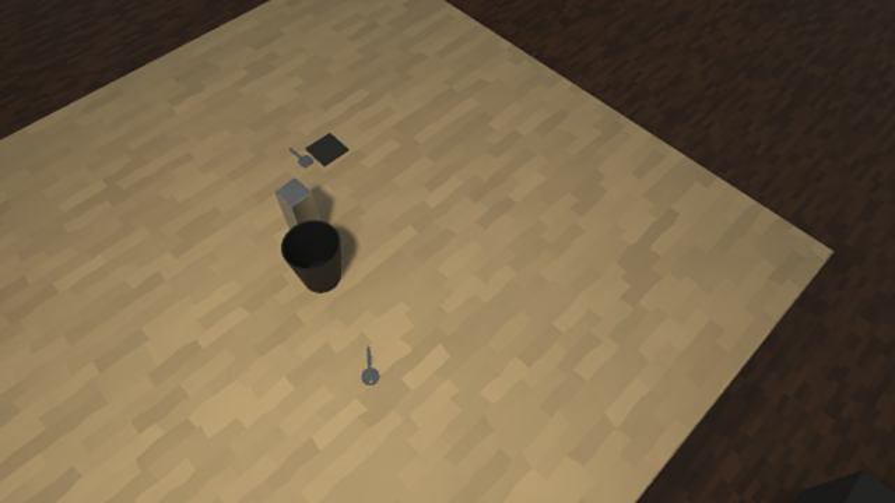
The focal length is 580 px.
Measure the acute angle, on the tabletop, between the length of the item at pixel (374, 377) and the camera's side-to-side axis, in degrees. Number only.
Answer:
88
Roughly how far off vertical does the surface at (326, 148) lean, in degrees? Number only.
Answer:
90
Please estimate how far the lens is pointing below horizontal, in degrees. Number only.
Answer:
58
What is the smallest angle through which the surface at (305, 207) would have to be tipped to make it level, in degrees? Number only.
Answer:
89
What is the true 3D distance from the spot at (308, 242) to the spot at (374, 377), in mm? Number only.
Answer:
223
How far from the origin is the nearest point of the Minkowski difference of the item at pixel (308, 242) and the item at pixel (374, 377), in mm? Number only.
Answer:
109
